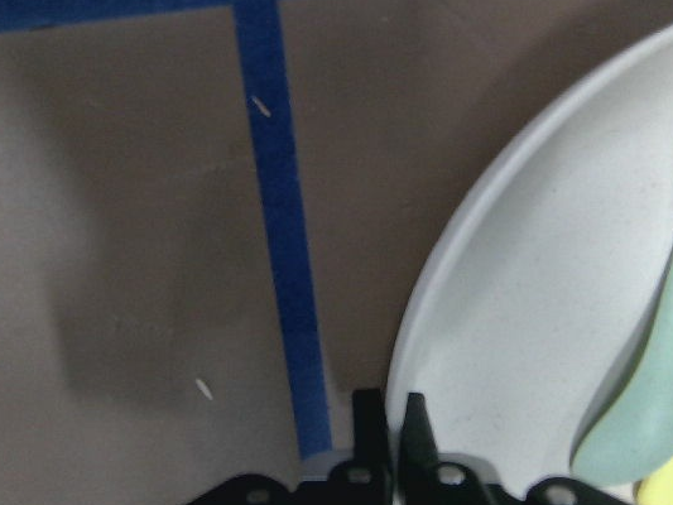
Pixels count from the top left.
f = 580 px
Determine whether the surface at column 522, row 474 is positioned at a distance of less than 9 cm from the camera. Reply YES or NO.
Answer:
NO
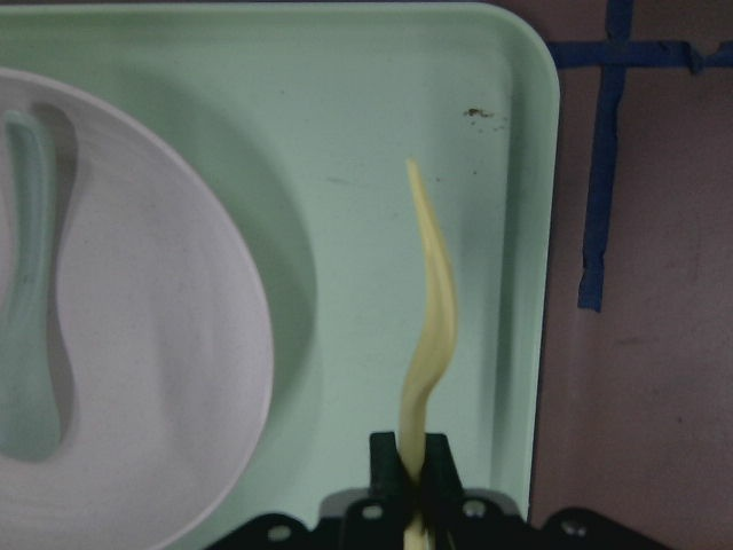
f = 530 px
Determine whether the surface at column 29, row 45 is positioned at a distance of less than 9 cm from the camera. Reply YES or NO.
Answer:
NO
